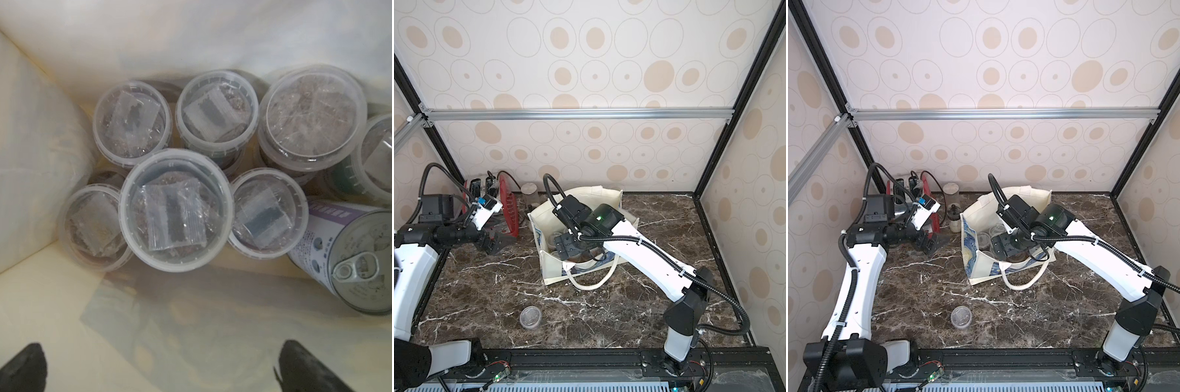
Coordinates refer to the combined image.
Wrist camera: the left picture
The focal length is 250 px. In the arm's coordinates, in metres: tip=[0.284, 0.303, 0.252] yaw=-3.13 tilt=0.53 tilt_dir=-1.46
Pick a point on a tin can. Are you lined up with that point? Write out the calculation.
Tin can: pixel (377, 259)
Spot straight below the gripper: (170, 288)
Error right in the picture ≈ 0.149 m
Error up in the picture ≈ 0.026 m
Picture right, in the arm's axes = (cos(yaw), sin(yaw)) = (cos(-3.13), sin(-3.13)) = (-1.000, -0.012)
Picture up, in the arm's axes = (-sin(yaw), cos(yaw)) = (0.012, -1.000)
Move = error right * picture right + error up * picture up = 0.149 * (-1.000, -0.012) + 0.026 * (0.012, -1.000) = (-0.149, -0.028) m
Goal = tip + move = (0.284, 0.303) + (-0.149, -0.028) = (0.135, 0.275) m
Length of the move = sqrt((-0.149)^2 + (-0.028)^2) = 0.152 m
Lined up (within 0.02 m)? 0.152 >= 0.02, so no
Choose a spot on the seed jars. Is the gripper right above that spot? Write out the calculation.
Seed jars: pixel (175, 211)
Spot straight below the gripper: (170, 288)
Error right in the picture ≈ 0.005 m
Error up in the picture ≈ 0.056 m
Picture right, in the arm's axes = (cos(yaw), sin(yaw)) = (cos(-3.13), sin(-3.13)) = (-1.000, -0.012)
Picture up, in the arm's axes = (-sin(yaw), cos(yaw)) = (0.012, -1.000)
Move = error right * picture right + error up * picture up = 0.005 * (-1.000, -0.012) + 0.056 * (0.012, -1.000) = (-0.004, -0.056) m
Goal = tip + move = (0.284, 0.303) + (-0.004, -0.056) = (0.280, 0.247) m
Length of the move = sqrt((-0.004)^2 + (-0.056)^2) = 0.056 m
Lined up (within 0.02 m)? 0.056 >= 0.02, so no
